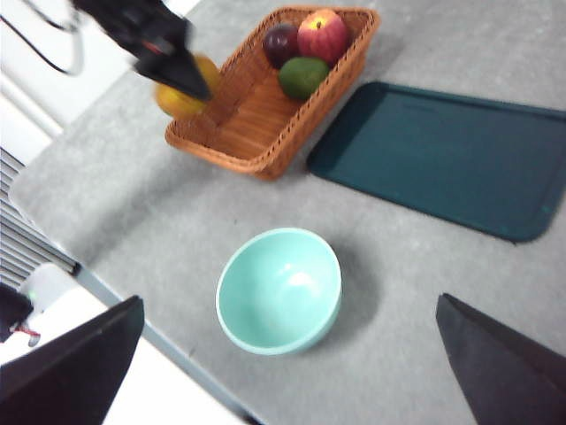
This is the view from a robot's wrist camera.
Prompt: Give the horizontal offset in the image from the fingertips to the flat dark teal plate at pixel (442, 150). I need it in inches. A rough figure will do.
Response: 7 in right

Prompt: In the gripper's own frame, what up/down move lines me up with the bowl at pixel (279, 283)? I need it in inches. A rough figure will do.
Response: 6 in down

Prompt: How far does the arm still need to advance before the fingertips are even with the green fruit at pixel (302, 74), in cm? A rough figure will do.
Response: around 44 cm

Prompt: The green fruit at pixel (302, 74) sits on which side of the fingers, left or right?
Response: right

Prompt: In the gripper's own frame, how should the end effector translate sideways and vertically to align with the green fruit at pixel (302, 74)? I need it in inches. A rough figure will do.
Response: 1 in right, 2 in up

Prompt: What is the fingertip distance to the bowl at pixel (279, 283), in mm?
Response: around 304 mm

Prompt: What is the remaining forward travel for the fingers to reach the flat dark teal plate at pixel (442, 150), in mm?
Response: around 330 mm

